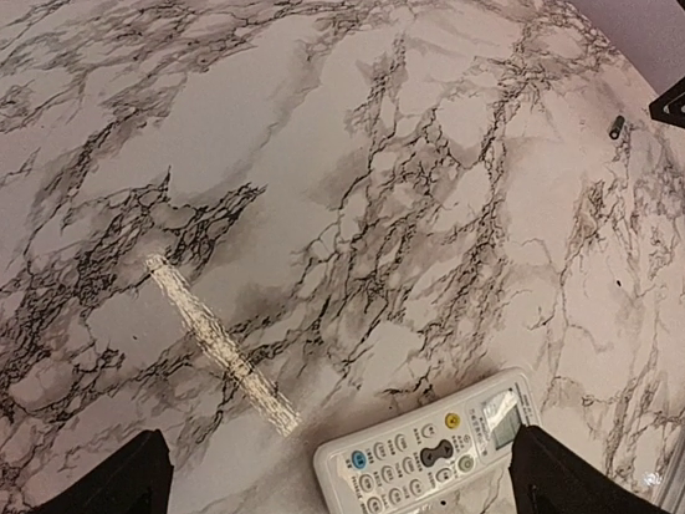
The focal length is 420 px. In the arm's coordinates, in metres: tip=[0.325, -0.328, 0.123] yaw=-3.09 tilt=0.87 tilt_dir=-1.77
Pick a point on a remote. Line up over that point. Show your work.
Remote: pixel (379, 473)
Spot straight below the gripper: (279, 436)
Gap right in the picture ≈ 0.045 m
Gap up in the picture ≈ -0.018 m
Picture right, in the arm's axes = (cos(yaw), sin(yaw)) = (cos(-3.09), sin(-3.09)) = (-0.999, -0.052)
Picture up, in the arm's axes = (-sin(yaw), cos(yaw)) = (0.052, -0.999)
Move = gap right * picture right + gap up * picture up = 0.045 * (-0.999, -0.052) + (-0.018) * (0.052, -0.999) = (-0.046, 0.016) m
Target = tip + move = (0.325, -0.328) + (-0.046, 0.016) = (0.279, -0.312) m
Distance to move = sqrt((-0.046)^2 + 0.016^2) = 0.049 m
Lined up before moving (within 0.02 m)? 0.049 >= 0.02, so no
